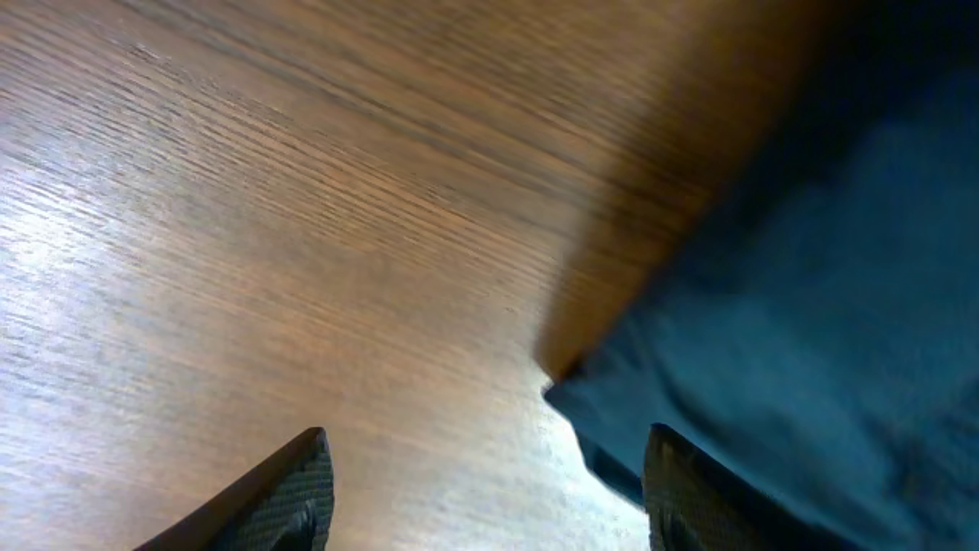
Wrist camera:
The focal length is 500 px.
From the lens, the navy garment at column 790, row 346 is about fourteen centimetres away.
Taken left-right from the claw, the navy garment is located eight centimetres to the right.
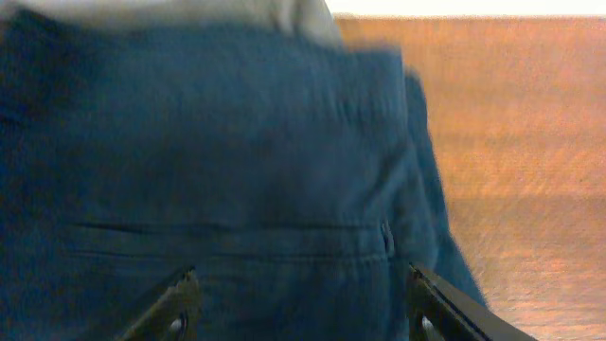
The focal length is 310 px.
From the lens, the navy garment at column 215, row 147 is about nineteen centimetres away.
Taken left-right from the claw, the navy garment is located five centimetres to the left.
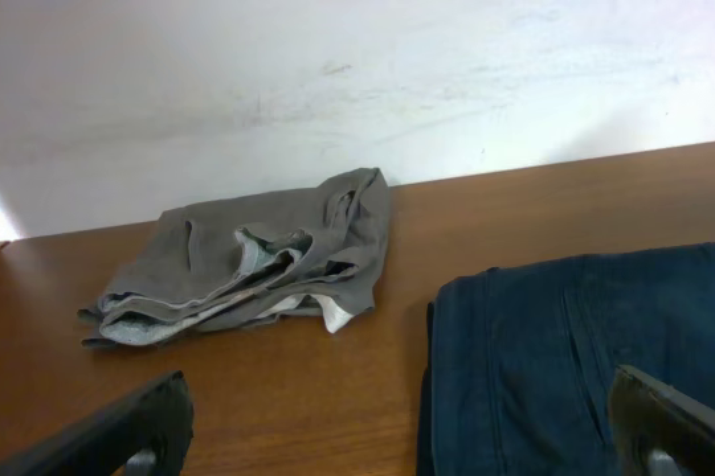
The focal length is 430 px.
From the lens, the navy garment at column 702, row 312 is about thirty-one centimetres away.
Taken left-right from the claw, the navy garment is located twenty-two centimetres to the right.
